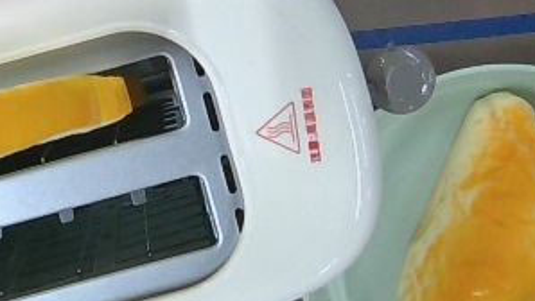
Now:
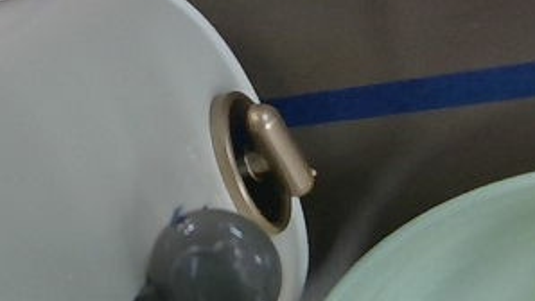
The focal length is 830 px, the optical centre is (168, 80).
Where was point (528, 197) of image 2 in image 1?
[447, 90]
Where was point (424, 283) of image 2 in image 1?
[381, 149]
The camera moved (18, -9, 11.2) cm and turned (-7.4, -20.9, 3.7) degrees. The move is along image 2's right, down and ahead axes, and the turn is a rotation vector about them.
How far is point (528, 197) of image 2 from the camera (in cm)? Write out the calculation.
Match in image 1: (447, 90)
Lens distortion: small
Without the rotation = (447, 90) rotated by (7.4, 20.9, -3.7) degrees = (853, -63)
Disparity in x = 853 - 528 = 325 px
Pixels from centre = 853 - 168 = 685 px
Depth = (focal length * move right - pixels from centre * move ahead) / disparity = (830 * 18 - 685 * 11.2) / 325 = (14940 - 7672) / 325 = 7268 / 325 = 22.4 cm
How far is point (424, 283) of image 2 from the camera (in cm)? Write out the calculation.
Match in image 1: (381, 149)
Lens distortion: small
Without the rotation = (381, 149) rotated by (7.4, 20.9, -3.7) degrees = (756, 16)
Disparity in x = 756 - 424 = 332 px
Pixels from centre = 756 - 168 = 588 px
Depth = (focal length * move right - pixels from centre * move ahead) / disparity = (830 * 18 - 588 * 11.2) / 332 = (14940 - 6585.6) / 332 = 8354.4 / 332 = 25.2 cm
